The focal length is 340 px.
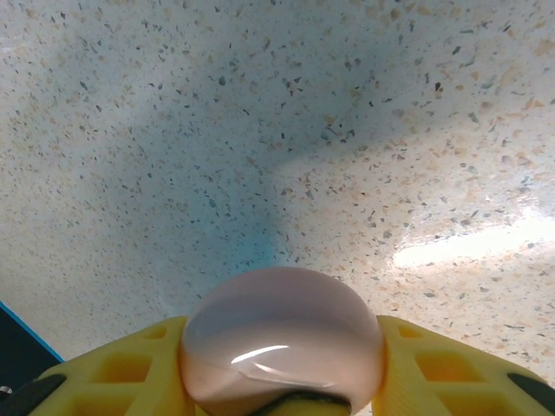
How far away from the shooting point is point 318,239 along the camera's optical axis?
156 mm

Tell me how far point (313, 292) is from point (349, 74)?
74 mm

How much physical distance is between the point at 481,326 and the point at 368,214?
0.233ft

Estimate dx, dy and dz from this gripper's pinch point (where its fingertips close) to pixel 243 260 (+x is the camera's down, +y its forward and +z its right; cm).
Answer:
(-0.8, 9.5, -2.1)

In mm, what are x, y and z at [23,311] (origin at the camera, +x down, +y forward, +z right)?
(130, 435, -330)

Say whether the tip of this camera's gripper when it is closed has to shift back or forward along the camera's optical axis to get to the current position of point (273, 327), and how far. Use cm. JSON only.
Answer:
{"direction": "back", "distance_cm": 2.4}

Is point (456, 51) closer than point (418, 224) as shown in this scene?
Yes

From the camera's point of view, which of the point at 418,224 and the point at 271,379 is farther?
the point at 418,224

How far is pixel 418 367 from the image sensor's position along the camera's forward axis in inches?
2.60

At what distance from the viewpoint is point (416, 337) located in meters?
0.077

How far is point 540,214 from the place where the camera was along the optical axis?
11.0 centimetres

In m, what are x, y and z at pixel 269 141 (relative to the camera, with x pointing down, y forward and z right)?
(-0.028, 0.138, -0.004)

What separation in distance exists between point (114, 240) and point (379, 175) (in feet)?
0.620

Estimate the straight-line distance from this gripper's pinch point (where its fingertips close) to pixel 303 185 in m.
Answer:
0.068

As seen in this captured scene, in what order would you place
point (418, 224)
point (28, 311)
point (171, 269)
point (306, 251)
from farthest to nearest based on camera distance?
point (28, 311) > point (171, 269) > point (306, 251) > point (418, 224)

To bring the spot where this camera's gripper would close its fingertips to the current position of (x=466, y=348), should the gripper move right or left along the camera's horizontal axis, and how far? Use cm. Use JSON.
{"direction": "right", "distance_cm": 3.8}

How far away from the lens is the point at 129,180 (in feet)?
0.624

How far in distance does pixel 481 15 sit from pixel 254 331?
9.8cm

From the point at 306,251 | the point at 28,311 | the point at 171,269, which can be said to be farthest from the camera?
the point at 28,311

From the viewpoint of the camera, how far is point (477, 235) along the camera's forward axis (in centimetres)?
12.3

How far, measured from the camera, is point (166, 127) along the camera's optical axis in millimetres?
157

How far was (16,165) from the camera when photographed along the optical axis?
235mm

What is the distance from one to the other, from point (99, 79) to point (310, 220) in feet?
0.388

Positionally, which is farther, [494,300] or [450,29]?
[494,300]

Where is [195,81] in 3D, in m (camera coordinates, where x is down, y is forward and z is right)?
(-0.053, 0.136, -0.034)

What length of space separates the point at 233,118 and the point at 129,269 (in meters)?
0.164

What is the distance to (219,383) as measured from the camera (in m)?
0.070
